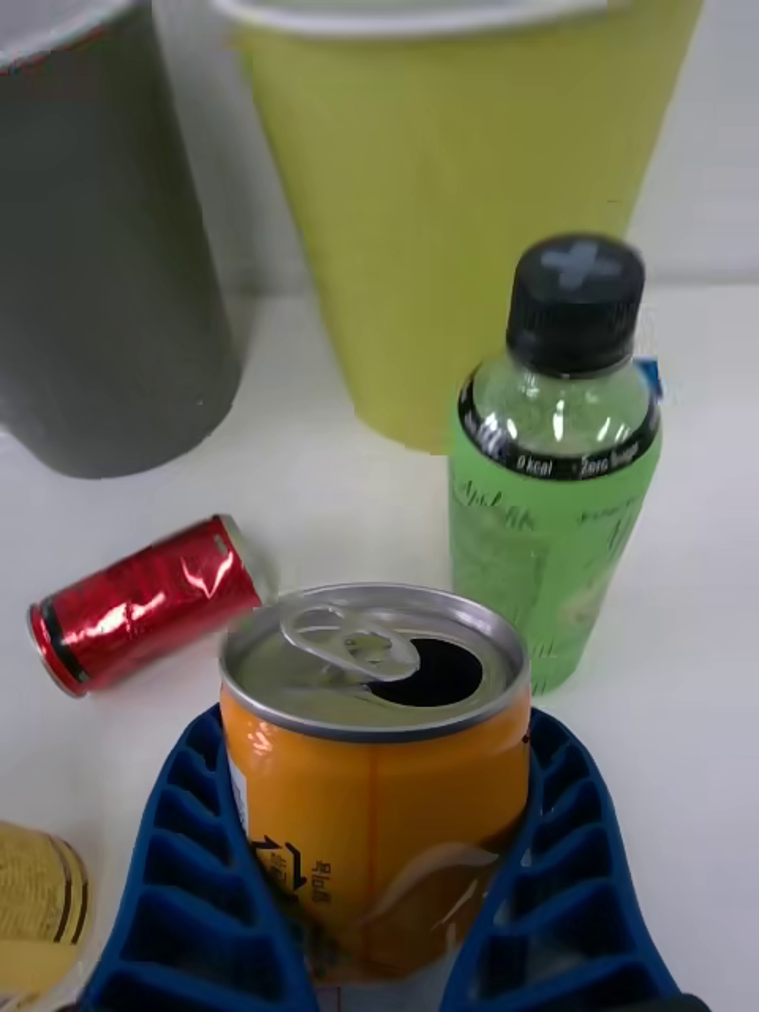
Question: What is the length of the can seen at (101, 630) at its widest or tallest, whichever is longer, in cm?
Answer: 10.5 cm

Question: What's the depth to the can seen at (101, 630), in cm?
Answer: 28.5 cm

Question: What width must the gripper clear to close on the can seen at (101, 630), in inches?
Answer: 2.0 in

